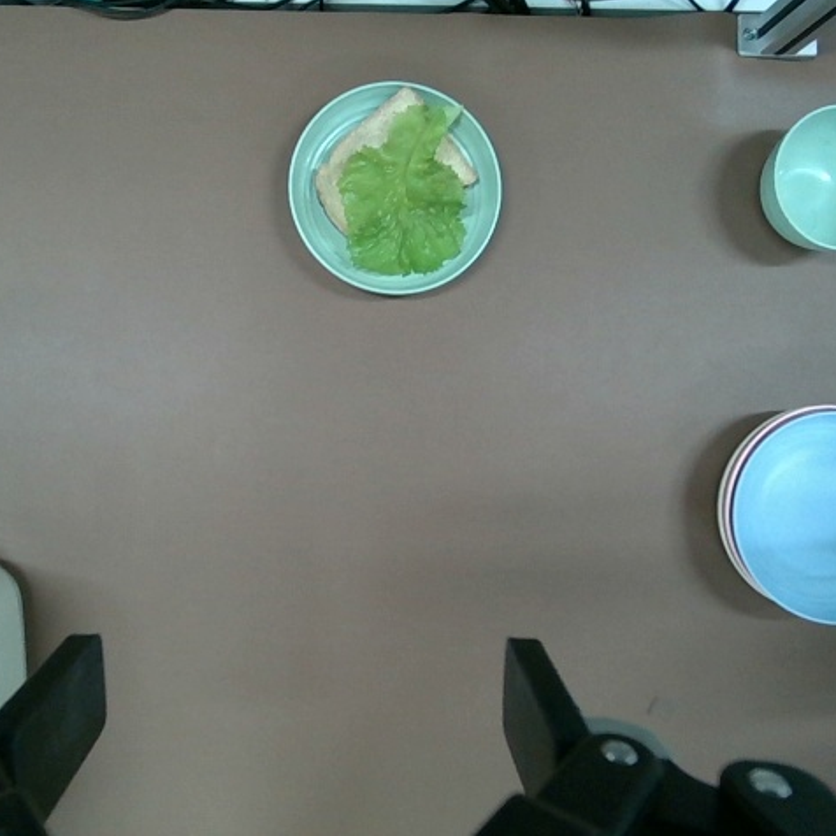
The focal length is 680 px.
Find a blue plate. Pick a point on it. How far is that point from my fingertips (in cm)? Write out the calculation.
Where the fingertips would meet: pixel (303, 679), depth ≈ 16.4 cm
Blue plate: pixel (835, 520), depth ≈ 64.6 cm
Ahead = object depth - fingertip depth = 64.6 - 16.4 = 48.2 cm
Right of the fingertips ≈ 47.9 cm
Down from the fingertips ≈ 3.2 cm
Straight-line distance = sqrt(ahead^2 + right^2 + down^2) = sqrt(48.2^2 + 47.9^2 + 3.2^2) = 68.0 cm
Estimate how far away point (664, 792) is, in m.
0.10
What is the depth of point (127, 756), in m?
0.64
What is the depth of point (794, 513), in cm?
64.6
